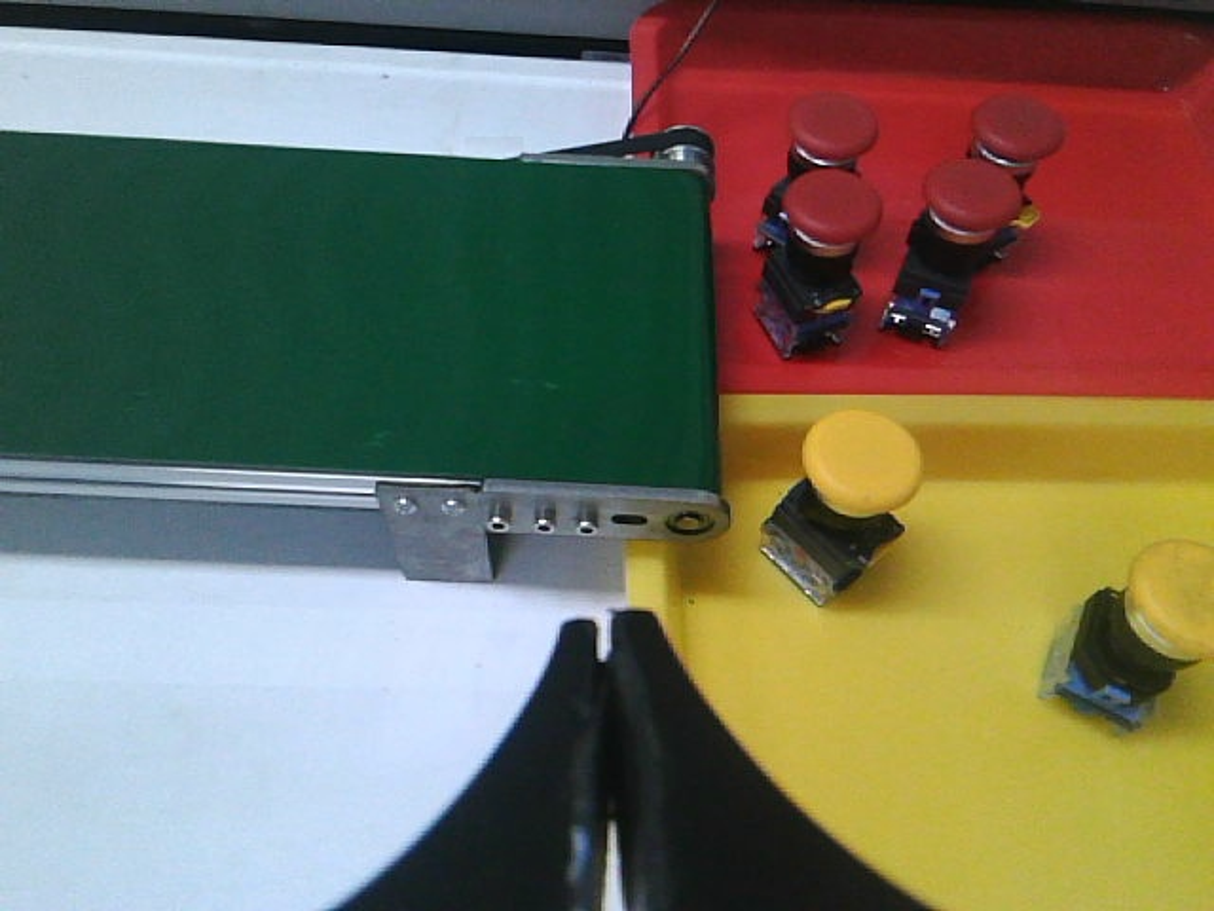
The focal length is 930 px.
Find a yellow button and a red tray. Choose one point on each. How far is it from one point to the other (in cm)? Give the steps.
Yellow button: pixel (862, 460), depth ~ 29.4 cm
Red tray: pixel (1097, 308), depth ~ 43.5 cm
Gap across the image ~ 16.1 cm
Depth gap = 43.5 - 29.4 = 14.1 cm
Distance = sqrt(gap across the image**2 + depth gap**2) = sqrt(16.1**2 + 14.1**2) = 21.4 cm
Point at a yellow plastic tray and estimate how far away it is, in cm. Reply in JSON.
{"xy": [886, 703], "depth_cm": 32.9}
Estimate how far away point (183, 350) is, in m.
0.32
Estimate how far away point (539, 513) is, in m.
0.30
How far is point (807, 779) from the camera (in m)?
0.31
